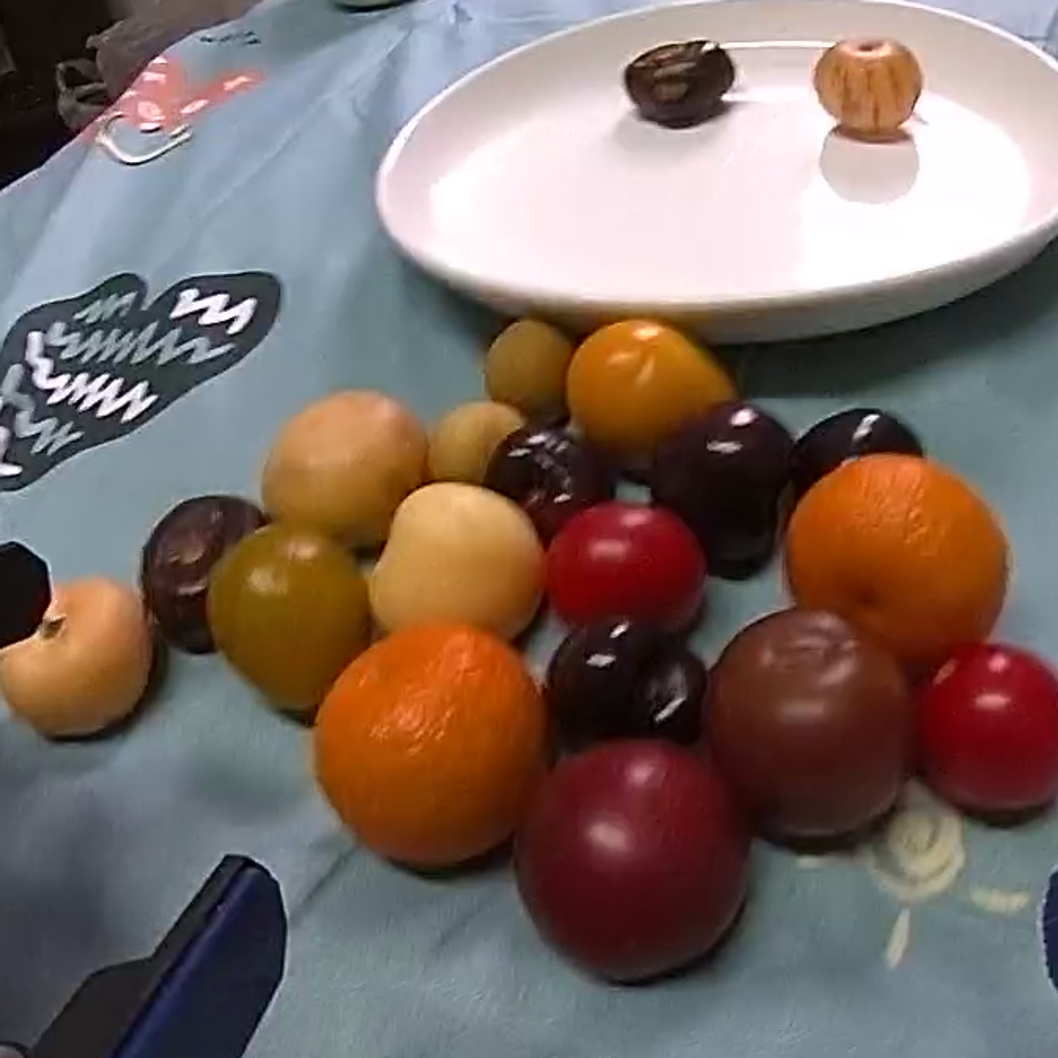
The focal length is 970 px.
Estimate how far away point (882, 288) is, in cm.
22.7
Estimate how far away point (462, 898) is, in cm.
17.3
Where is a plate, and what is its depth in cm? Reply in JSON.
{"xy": [758, 224], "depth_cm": 30.4}
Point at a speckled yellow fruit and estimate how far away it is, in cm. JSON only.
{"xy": [460, 558], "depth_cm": 19.5}
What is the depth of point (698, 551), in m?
0.201
